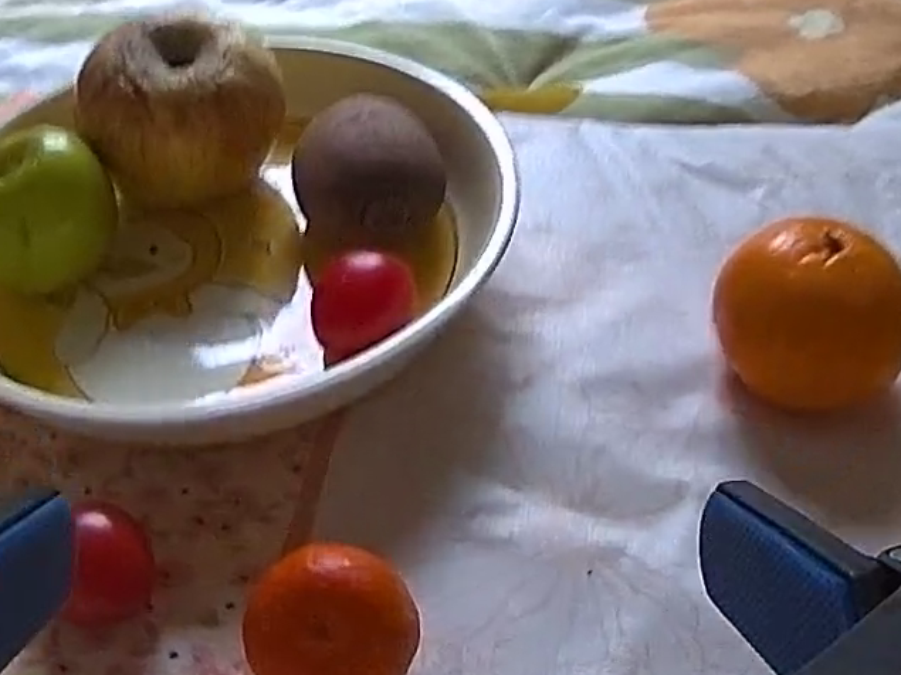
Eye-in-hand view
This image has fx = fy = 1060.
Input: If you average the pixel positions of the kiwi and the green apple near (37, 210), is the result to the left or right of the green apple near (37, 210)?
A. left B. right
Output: B.
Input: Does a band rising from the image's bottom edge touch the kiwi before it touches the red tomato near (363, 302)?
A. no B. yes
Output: A.
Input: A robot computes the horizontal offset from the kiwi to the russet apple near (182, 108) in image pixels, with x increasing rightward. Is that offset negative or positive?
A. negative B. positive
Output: A.
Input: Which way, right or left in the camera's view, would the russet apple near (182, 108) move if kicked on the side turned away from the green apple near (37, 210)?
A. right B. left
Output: B.
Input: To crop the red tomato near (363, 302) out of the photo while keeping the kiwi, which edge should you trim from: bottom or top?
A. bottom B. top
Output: A.
